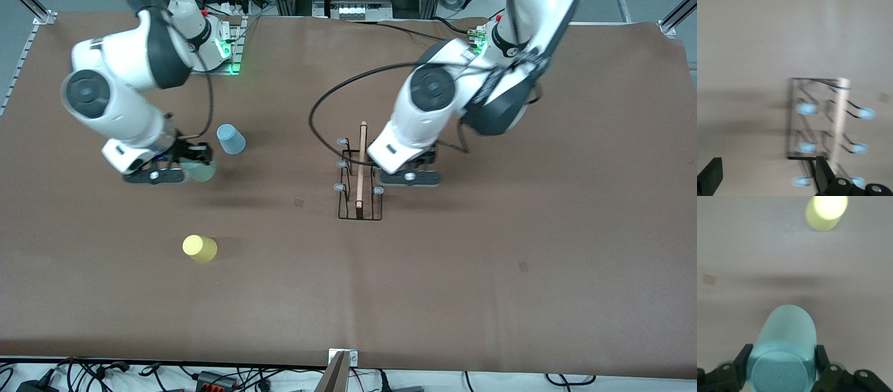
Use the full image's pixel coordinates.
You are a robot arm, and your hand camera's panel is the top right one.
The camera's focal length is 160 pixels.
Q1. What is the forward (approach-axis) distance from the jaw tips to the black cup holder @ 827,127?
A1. 26.7 cm

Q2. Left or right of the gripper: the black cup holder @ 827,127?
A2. right

